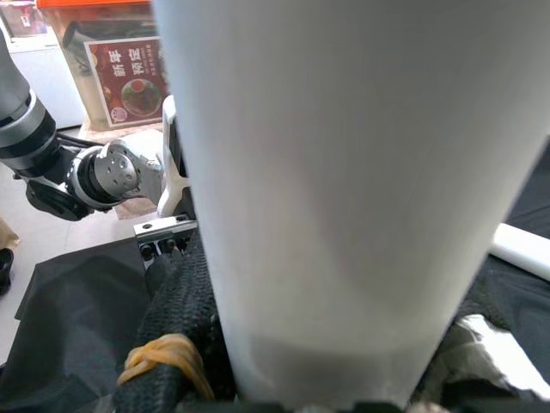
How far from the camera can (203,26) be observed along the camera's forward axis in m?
0.038

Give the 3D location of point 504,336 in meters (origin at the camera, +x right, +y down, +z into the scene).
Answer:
(0.046, 0.027, 0.069)

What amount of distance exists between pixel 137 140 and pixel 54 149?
12.4 centimetres

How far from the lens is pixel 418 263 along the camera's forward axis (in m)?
0.050

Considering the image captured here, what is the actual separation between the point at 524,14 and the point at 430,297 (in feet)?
0.131

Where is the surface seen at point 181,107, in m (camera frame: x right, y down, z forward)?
(-0.013, -0.013, 0.048)

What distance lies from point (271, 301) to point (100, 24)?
854 millimetres

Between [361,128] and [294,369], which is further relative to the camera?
[294,369]

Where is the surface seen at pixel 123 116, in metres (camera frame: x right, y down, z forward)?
(-0.344, -0.196, 0.793)

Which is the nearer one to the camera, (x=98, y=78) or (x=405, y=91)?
(x=405, y=91)

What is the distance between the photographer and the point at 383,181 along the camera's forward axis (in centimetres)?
4.2

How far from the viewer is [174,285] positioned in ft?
0.227

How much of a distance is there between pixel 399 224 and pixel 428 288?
1.5 centimetres

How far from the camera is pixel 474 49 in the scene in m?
0.034

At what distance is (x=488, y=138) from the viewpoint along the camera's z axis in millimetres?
39

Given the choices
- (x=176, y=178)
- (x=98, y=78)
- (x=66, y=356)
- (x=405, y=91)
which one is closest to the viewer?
(x=405, y=91)

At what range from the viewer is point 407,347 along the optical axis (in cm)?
6.3

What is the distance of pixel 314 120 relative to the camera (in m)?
0.039

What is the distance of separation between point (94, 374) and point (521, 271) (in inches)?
16.23

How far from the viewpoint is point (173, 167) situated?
0.207 meters

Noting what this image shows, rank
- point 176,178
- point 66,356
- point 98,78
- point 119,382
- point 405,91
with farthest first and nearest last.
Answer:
point 98,78 > point 66,356 > point 176,178 > point 119,382 > point 405,91
